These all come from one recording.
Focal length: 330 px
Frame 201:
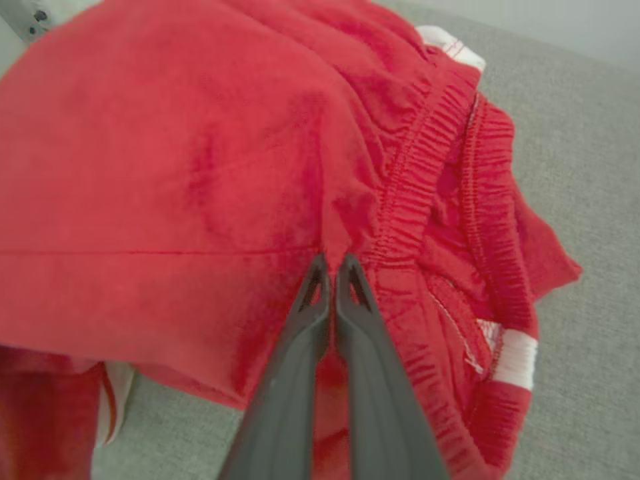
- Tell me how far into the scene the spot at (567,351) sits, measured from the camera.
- roughly 0.132 metres
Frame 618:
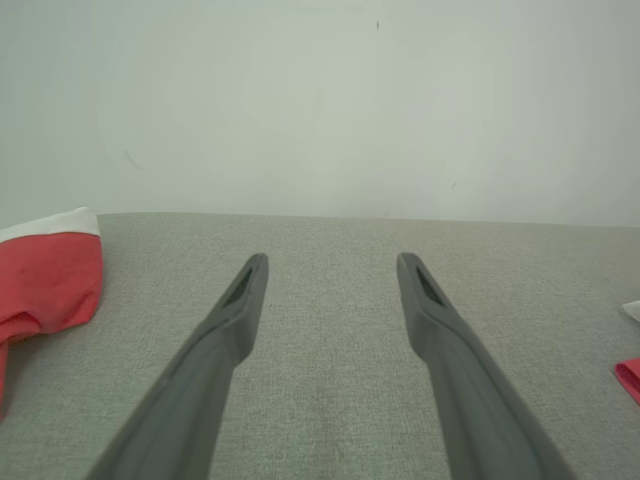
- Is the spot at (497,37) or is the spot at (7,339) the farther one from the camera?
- the spot at (497,37)
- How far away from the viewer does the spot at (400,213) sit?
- roughly 0.599 metres
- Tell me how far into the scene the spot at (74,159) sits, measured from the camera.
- roughly 0.521 metres
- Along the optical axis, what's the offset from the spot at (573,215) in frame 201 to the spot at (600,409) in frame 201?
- roughly -0.034 metres
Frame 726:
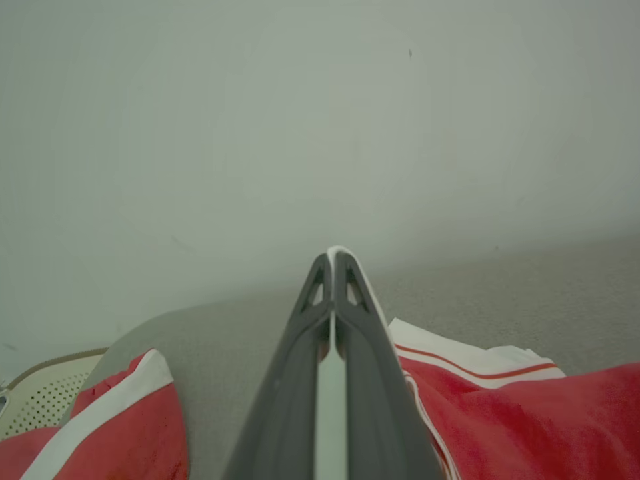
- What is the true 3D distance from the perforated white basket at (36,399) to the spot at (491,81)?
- roughly 1.000 metres
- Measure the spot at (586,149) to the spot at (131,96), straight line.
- roughly 0.646 metres
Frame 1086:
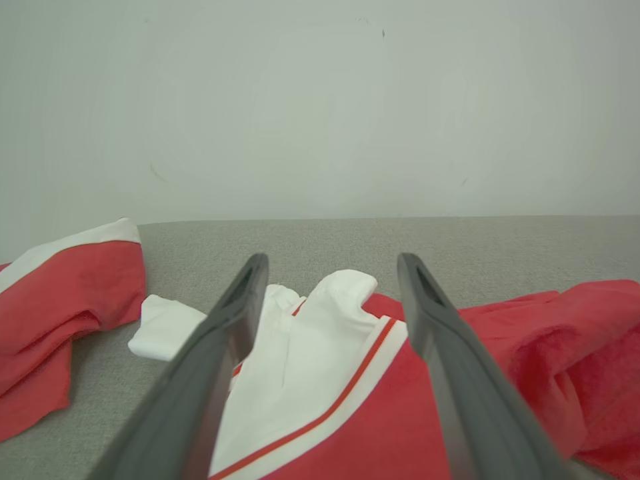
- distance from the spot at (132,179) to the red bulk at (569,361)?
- roughly 0.632 metres
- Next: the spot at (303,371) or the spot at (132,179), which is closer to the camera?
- the spot at (303,371)
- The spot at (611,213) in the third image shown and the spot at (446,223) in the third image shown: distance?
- roughly 0.287 metres
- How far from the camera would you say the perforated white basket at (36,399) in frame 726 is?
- roughly 0.658 metres
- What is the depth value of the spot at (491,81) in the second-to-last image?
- roughly 0.414 metres
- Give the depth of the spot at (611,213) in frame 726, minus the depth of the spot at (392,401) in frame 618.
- 0.316 metres
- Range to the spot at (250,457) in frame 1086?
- roughly 0.174 metres
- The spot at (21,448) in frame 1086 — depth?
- roughly 0.190 metres
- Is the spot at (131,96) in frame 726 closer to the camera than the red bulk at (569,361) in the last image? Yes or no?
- no
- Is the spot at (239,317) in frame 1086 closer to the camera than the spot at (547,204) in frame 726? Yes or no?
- yes
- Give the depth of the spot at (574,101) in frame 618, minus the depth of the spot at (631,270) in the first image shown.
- 0.368 metres
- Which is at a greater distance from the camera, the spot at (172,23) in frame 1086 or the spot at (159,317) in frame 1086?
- the spot at (172,23) in frame 1086
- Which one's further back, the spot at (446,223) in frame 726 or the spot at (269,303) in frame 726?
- the spot at (446,223) in frame 726
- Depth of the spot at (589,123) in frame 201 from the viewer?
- roughly 0.186 metres
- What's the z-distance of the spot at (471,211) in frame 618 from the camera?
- roughly 0.605 metres
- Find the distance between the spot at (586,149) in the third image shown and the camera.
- roughly 0.462 metres
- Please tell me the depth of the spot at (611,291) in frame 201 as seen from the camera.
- roughly 0.141 metres
